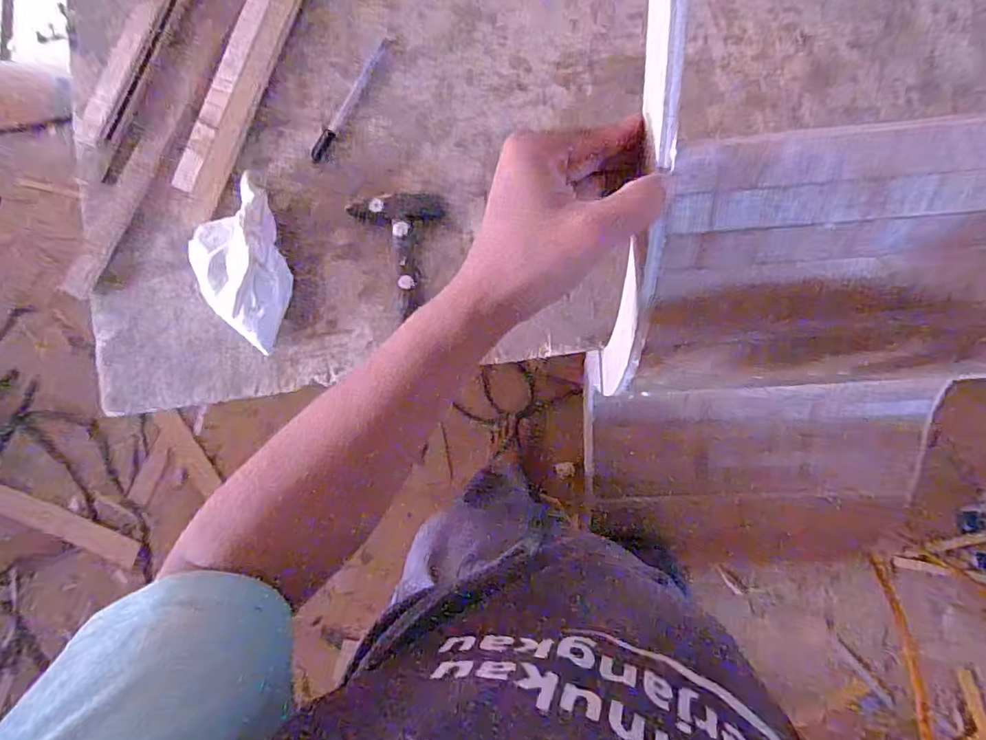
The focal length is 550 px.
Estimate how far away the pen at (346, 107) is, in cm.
59.6
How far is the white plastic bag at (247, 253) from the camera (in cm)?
57.1
